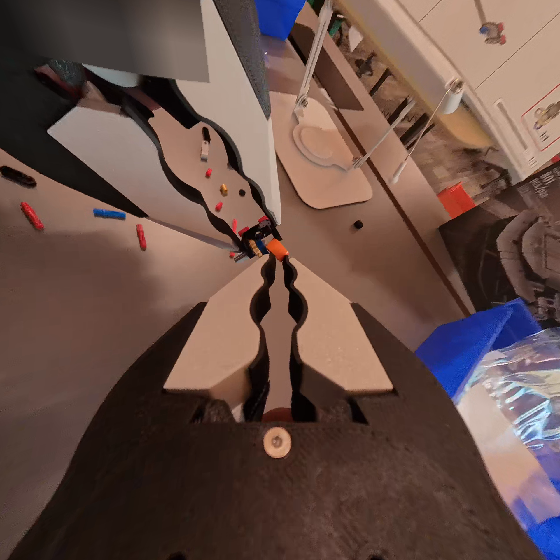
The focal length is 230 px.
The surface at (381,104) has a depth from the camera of 2.556 m.
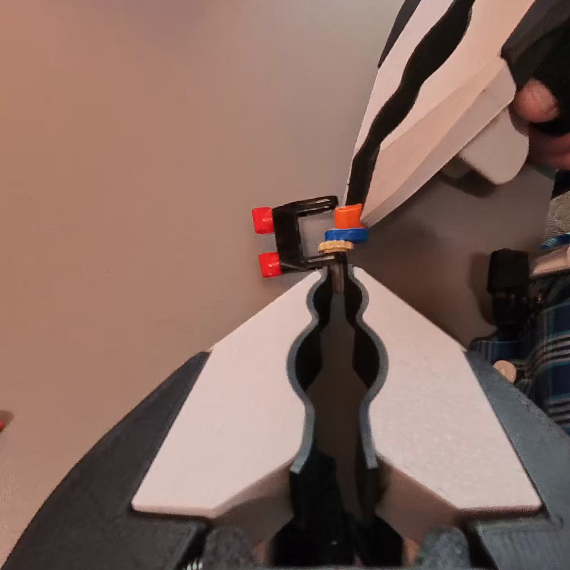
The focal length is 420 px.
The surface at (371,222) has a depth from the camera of 0.149 m.
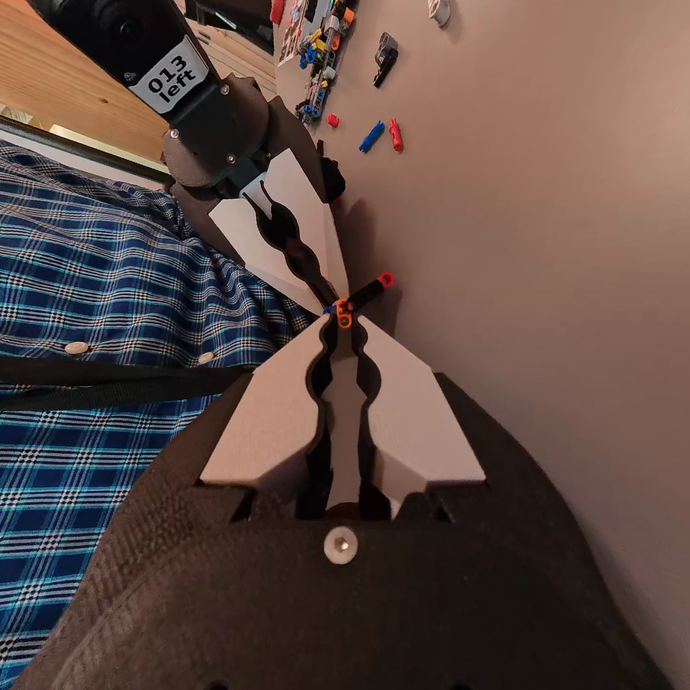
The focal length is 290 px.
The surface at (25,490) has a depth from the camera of 0.136 m.
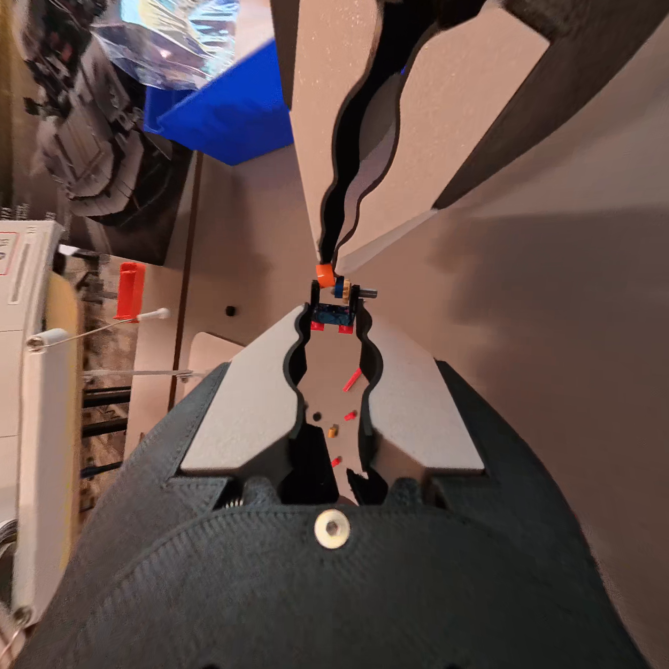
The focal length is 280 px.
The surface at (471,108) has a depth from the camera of 0.070 m.
